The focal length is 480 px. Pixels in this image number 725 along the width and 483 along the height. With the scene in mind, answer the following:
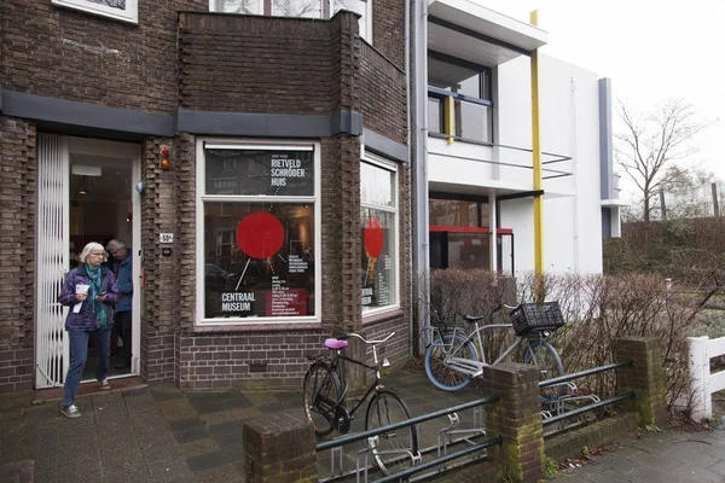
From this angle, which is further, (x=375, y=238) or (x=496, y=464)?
(x=375, y=238)

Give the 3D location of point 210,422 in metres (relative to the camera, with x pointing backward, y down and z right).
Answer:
(-4.93, 1.86, -1.56)

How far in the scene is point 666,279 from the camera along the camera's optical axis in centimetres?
605

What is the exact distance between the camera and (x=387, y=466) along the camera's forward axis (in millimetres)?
3887

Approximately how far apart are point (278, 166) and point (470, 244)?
20.9 ft

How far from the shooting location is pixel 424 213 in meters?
8.27

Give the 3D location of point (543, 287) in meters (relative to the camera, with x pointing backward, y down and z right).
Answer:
(-6.79, 0.66, 2.55)

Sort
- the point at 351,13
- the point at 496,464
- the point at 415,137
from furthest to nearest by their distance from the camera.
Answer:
the point at 415,137 > the point at 351,13 > the point at 496,464

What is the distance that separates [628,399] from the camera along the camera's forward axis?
4953 mm

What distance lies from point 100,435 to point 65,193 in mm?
3085

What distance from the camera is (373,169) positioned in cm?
732

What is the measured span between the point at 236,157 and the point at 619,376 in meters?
5.17

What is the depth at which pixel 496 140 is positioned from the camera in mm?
11969

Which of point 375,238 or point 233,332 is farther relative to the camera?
point 375,238

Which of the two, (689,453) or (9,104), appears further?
(9,104)

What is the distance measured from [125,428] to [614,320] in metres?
5.54

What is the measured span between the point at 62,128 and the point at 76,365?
9.22 feet

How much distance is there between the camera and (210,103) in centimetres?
611

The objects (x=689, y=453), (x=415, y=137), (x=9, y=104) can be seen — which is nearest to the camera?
(x=689, y=453)

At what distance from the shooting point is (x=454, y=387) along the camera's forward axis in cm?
620

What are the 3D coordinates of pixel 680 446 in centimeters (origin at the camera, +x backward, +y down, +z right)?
(-459, 196, 304)

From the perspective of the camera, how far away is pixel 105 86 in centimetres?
579

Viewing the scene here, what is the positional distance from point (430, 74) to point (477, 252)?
14.4 ft
